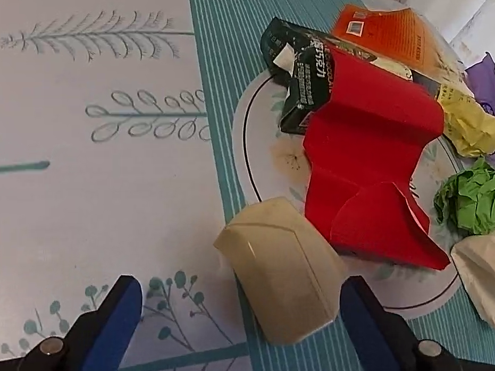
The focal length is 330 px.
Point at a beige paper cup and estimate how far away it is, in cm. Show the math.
Location: (281, 268)
Endpoints: (251, 204), (319, 329)
Size in pixels = √((319 - 251)² + (329 - 204)²) = 142 px
Real size ≈ 5.4 cm
Depth = focal length × real size / size in pixels = 330 × 5.4 / 142 = 12.5 cm
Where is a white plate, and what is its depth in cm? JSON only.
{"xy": [257, 157], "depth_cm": 16.5}
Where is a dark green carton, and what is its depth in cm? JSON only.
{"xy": [297, 77], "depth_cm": 15.7}
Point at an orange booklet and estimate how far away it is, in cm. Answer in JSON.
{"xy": [387, 34], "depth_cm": 24.4}
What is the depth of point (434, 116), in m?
0.161
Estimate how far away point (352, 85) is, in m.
0.146
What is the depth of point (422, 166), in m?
0.203
